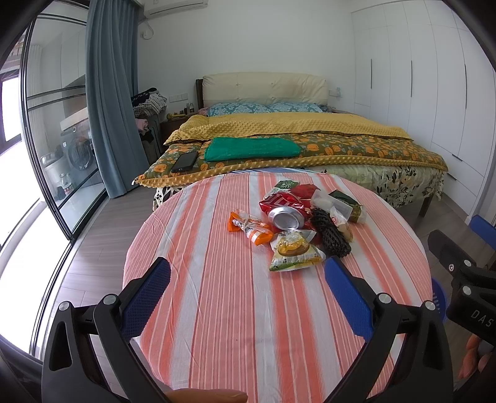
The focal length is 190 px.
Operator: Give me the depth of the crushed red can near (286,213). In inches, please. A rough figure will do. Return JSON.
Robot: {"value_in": 13}
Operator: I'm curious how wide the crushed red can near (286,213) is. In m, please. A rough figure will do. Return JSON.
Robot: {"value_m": 0.06}
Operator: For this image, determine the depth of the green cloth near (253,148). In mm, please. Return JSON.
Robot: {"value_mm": 631}
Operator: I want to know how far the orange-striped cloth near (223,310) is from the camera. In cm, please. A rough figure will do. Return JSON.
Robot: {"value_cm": 25}
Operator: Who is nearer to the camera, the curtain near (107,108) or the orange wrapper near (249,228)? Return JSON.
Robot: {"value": "orange wrapper"}
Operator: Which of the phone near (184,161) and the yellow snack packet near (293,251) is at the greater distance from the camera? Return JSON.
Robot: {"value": "phone"}
